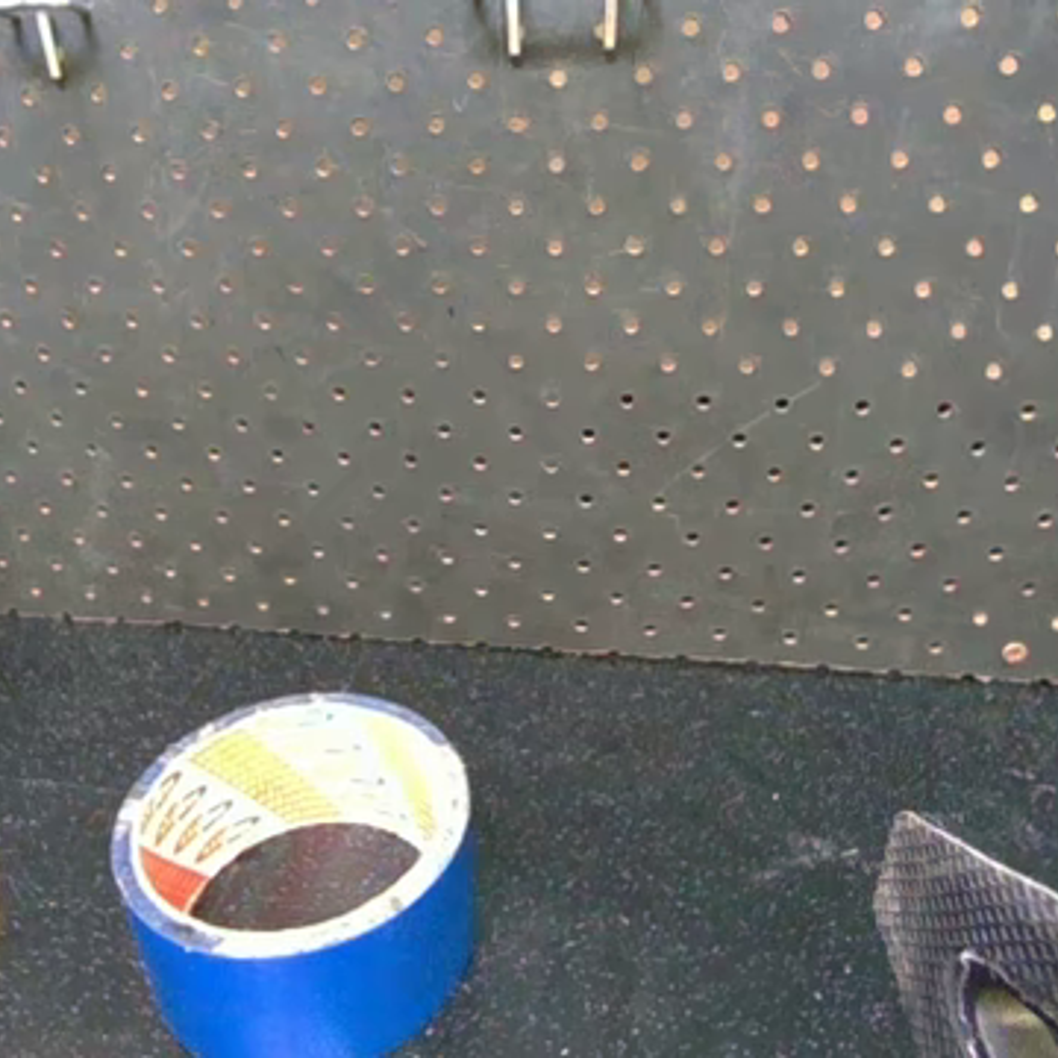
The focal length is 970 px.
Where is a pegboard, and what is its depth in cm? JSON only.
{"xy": [792, 336], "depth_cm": 31.2}
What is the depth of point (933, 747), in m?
0.325
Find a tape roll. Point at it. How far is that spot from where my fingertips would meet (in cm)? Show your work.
Where the fingertips would meet: at (441, 834), depth ≈ 9.9 cm
Tape roll: at (289, 839), depth ≈ 30.3 cm
Forward = object depth - fingertip depth = 30.3 - 9.9 = 20.4 cm
Right of the fingertips ≈ -4.7 cm
Down from the fingertips ≈ 6.4 cm
Total distance = √(forward² + right² + down²) = √(20.4² + (-4.7)² + 6.4²) = 21.9 cm
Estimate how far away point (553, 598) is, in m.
0.370
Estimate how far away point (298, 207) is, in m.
0.324
